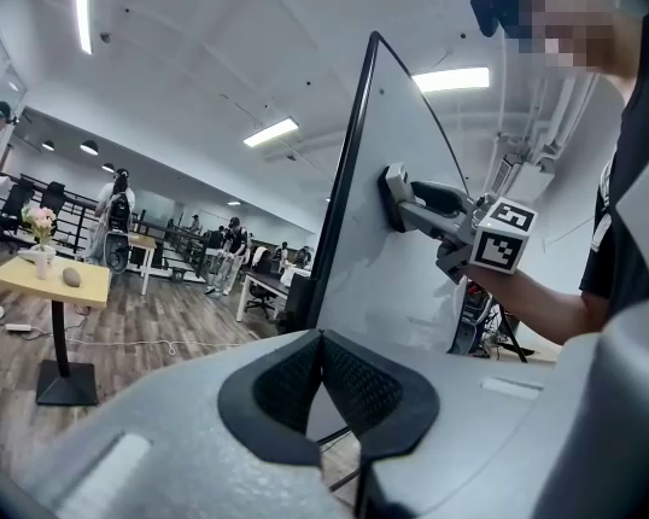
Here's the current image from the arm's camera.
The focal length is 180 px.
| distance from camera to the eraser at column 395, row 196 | 0.9 feet. |
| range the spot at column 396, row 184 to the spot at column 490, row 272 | 0.6 feet. |
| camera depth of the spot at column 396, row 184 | 0.9 feet. |
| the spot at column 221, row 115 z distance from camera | 8.7 feet. |
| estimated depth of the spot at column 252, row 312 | 10.6 feet. |
